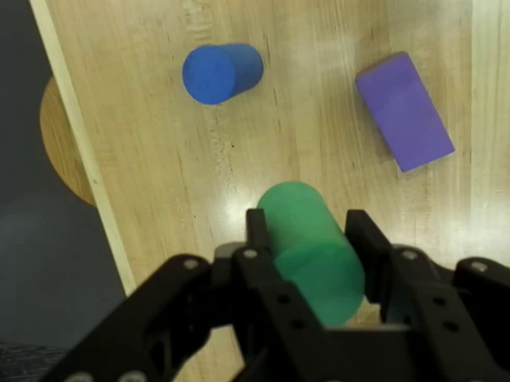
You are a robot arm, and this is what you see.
### Seen from in front of a backlit sign showing this photo, does the purple block at column 391, row 86 appear to the left or right of the blue cylinder at column 223, row 67?
right

### Adding atmospheric haze in post, where far objects fade toward gray, which of the smooth green cylinder at column 317, row 263 or the blue cylinder at column 223, row 67 would keep more of its original color?
the smooth green cylinder

### One statement says the purple block at column 391, row 86 is right of the image centre; another says it is left. Which should be rejected, the first or the second?
the second

### In 'from the camera, the blue cylinder at column 223, row 67 is on the ___ of the smooth green cylinder at column 317, row 263', which option is incorrect, left or right?
right

